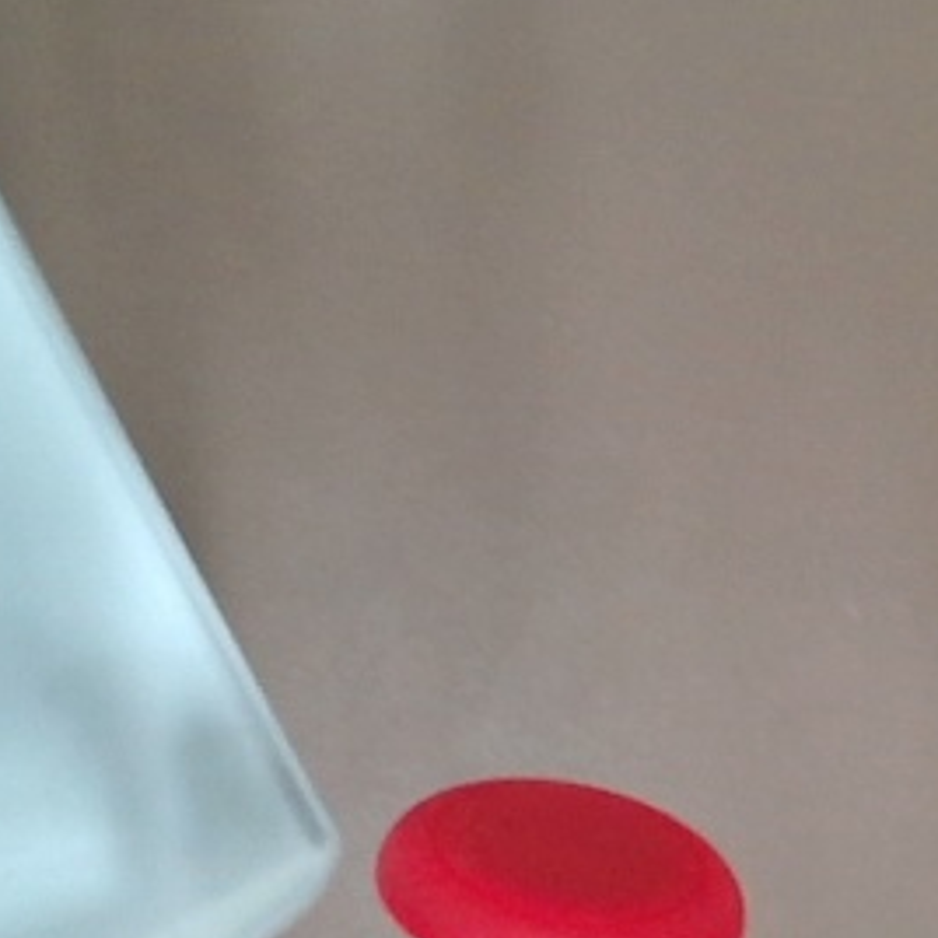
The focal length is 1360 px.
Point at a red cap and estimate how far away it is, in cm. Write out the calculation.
Pixel: (565, 904)
Opposite edges: (381, 891), (740, 914)
Size in the image = sqrt((740 - 381)**2 + (914 - 891)**2) = 360 px
Real size ~ 3.7 cm
Distance = focal length * real size / size in the image = 1360 * 3.7 / 360 = 14.0 cm
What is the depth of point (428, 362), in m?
0.415
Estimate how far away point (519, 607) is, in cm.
42.5
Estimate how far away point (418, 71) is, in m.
0.412
